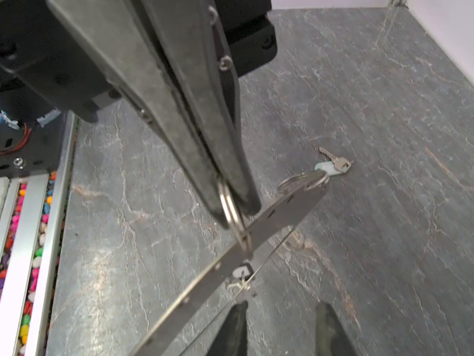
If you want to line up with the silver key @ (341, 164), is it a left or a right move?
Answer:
right
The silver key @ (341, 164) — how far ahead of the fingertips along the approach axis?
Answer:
31.6cm
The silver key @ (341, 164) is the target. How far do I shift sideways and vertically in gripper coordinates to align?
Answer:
right: 9.4cm, down: 12.1cm
